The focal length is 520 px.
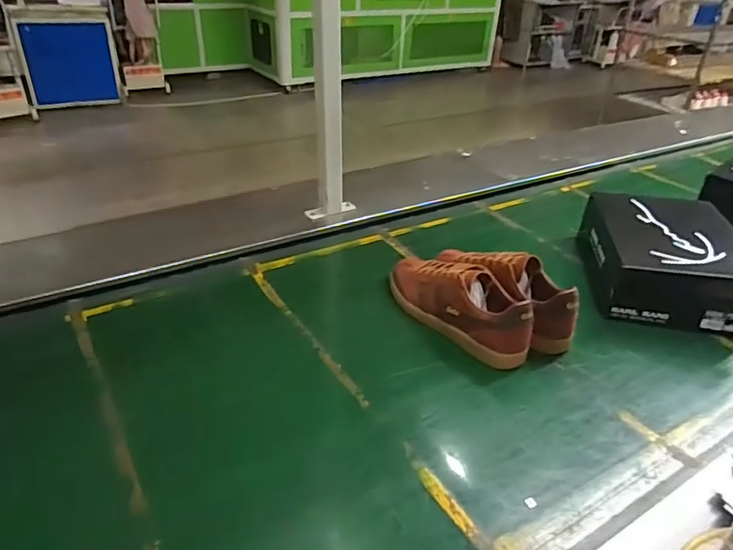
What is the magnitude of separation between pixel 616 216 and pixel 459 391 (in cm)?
51.8

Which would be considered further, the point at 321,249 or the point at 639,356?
the point at 321,249

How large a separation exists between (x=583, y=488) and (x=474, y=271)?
0.335 metres

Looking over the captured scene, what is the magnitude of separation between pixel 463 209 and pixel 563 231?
0.232 metres

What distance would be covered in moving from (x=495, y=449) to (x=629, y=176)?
118.0 cm

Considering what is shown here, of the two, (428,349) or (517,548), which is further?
(428,349)

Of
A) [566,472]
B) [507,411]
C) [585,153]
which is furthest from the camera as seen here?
[585,153]

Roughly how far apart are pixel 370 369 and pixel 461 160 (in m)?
0.859

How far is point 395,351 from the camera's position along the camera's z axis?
31.86 inches

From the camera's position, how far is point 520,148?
1.478 m

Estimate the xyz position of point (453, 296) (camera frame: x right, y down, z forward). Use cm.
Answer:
(13.5, 3.3, 80.3)

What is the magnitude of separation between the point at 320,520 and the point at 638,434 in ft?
1.407

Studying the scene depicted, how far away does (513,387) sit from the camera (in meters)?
0.745

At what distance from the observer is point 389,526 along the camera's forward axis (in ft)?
1.859

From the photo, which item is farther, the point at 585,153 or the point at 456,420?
the point at 585,153

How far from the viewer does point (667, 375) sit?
795mm

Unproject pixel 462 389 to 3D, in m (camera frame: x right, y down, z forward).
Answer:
(0.137, 0.162, 0.739)

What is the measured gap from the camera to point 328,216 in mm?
1135

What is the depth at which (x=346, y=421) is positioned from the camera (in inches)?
26.97

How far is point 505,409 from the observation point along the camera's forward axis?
2.323 ft

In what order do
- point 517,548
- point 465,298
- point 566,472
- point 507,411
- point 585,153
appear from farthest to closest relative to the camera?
1. point 585,153
2. point 465,298
3. point 507,411
4. point 566,472
5. point 517,548

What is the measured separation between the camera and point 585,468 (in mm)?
636

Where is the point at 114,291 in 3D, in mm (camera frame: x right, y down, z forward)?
(-443, 30, 909)
